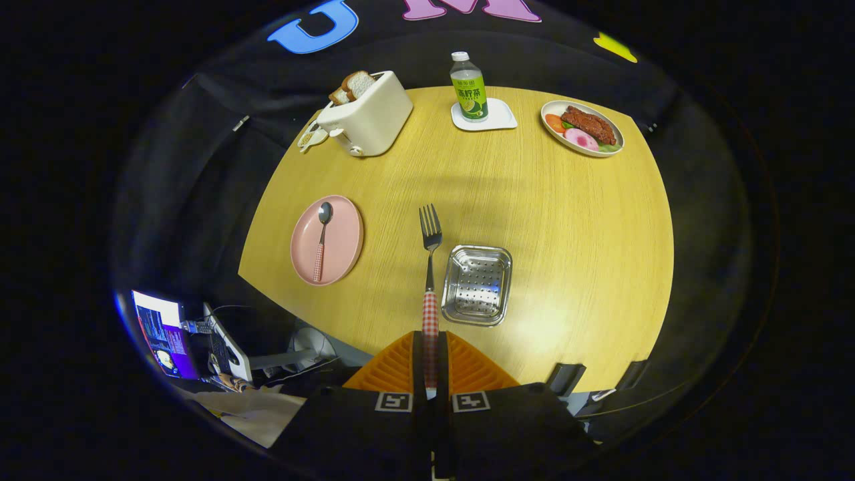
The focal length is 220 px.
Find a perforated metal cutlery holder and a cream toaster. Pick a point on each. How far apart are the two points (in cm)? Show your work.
Perforated metal cutlery holder: at (477, 284), depth ≈ 32.1 cm
Cream toaster: at (367, 113), depth ≈ 33.0 cm
Gap across the image ≈ 40.8 cm
Depth gap = 33.0 − 32.1 = 0.9 cm
Total distance = √(gap across the image² + depth gap²) = √(40.8² + 0.9²) = 40.8 cm
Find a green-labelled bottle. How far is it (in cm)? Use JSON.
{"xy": [469, 88], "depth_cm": 29.5}
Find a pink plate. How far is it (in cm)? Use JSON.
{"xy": [327, 239], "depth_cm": 43.3}
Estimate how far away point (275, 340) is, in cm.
124.9
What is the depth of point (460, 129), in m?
0.413
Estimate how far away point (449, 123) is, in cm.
42.7
